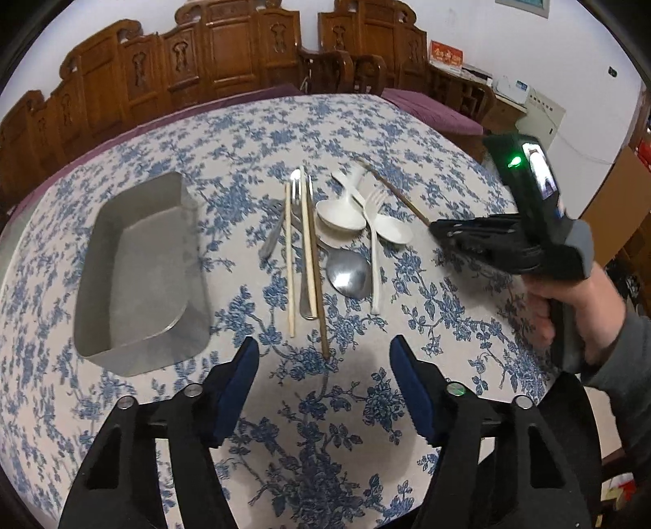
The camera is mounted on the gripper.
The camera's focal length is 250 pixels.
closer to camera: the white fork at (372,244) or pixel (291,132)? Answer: white fork at (372,244)
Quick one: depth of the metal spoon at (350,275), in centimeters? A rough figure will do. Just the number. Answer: 23
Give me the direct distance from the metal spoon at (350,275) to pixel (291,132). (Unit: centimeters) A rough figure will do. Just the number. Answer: 33
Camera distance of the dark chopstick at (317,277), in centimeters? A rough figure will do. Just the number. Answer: 22
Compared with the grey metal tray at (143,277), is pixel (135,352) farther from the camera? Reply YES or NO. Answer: NO
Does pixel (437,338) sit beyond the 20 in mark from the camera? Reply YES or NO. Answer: NO
